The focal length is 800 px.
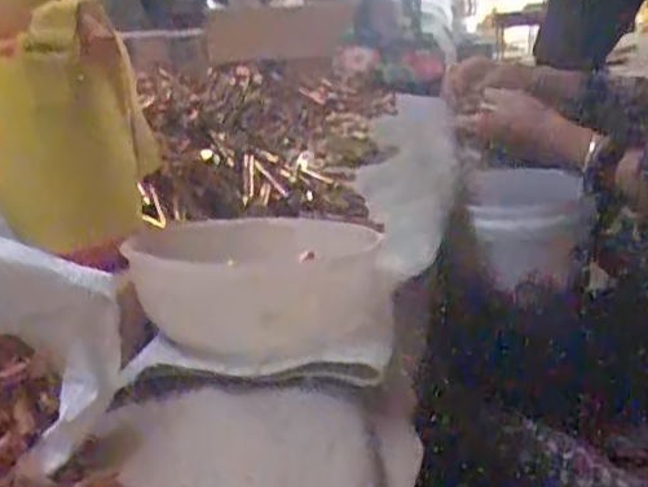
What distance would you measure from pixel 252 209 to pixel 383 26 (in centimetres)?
54.8

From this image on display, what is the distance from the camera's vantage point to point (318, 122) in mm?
995

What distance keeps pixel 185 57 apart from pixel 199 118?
2.144 feet

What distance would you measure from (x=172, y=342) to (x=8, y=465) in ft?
0.39

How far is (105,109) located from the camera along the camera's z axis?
1.539 ft

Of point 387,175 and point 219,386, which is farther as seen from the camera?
point 387,175

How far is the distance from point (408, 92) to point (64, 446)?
0.80 meters

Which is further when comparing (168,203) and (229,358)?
(168,203)

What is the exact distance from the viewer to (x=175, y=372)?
1.404ft

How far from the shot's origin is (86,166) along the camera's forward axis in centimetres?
46.1

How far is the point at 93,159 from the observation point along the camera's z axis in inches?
18.00

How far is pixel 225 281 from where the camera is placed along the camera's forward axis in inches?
17.08

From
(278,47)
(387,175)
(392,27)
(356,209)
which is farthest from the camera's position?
(278,47)

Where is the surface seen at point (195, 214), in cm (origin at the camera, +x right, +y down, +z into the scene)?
(-9.7, -2.2, 61.4)

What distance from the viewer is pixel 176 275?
0.43 metres

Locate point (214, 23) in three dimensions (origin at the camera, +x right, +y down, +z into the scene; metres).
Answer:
(-0.170, -0.339, 1.263)

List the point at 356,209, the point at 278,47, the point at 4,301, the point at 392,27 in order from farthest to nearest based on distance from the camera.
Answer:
the point at 278,47
the point at 392,27
the point at 356,209
the point at 4,301

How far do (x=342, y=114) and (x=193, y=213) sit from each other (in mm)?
400

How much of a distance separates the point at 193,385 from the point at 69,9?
0.21 meters

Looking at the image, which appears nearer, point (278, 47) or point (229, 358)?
point (229, 358)

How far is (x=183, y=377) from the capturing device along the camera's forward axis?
42.7 centimetres

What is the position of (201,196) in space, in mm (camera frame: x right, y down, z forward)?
(-93, -36, 616)

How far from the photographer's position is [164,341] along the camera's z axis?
0.45 meters
